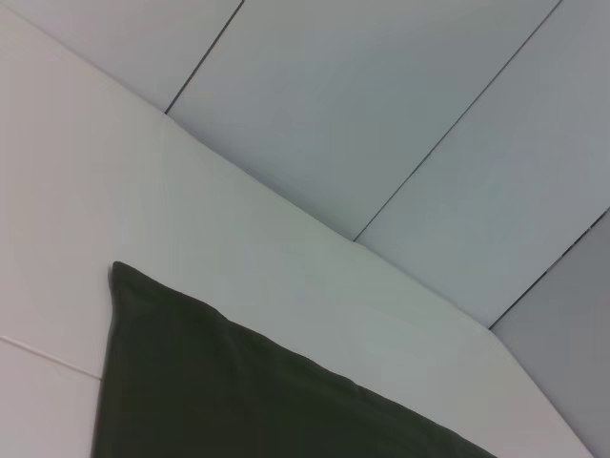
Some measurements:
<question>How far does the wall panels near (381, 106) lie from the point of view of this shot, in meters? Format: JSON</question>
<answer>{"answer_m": 0.888}</answer>
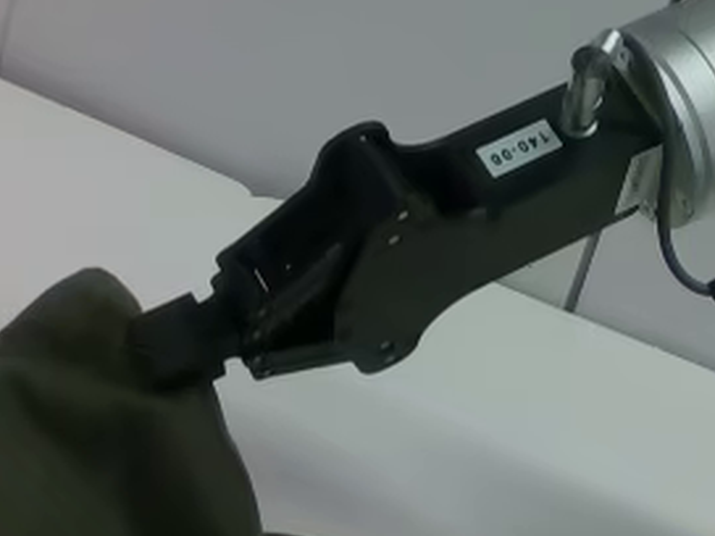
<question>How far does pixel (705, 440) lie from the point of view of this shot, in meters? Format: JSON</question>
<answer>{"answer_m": 0.696}</answer>
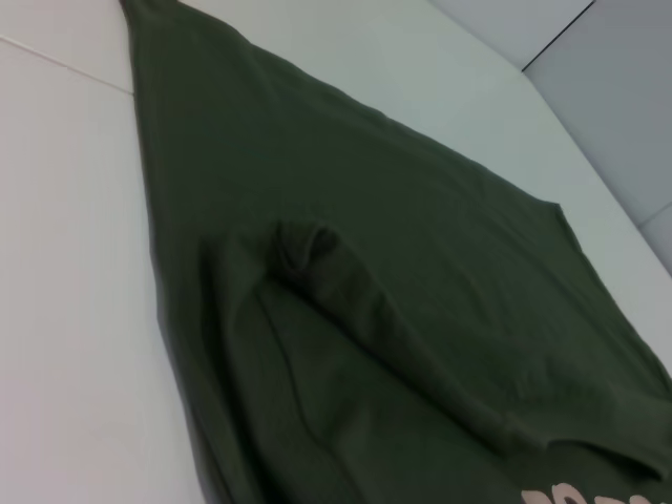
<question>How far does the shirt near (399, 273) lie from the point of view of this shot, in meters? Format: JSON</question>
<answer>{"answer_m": 0.393}</answer>
